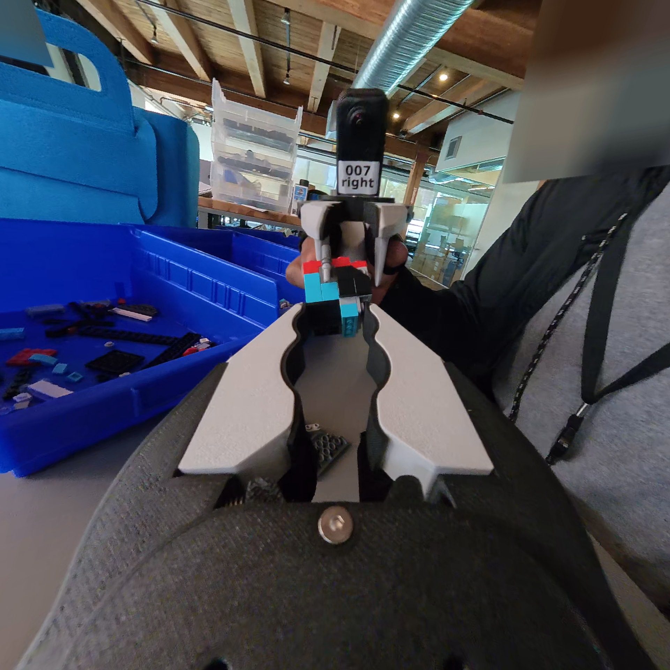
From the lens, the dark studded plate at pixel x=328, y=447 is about 22.6 centimeters away.
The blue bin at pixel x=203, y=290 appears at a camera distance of 34.3 centimeters.
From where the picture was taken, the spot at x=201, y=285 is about 34.2 centimeters away.
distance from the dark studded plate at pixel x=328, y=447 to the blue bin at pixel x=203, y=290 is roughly 24.2 centimeters
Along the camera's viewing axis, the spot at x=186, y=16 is 345.2 centimeters out.
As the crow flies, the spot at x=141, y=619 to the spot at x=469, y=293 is 49.4 centimeters.
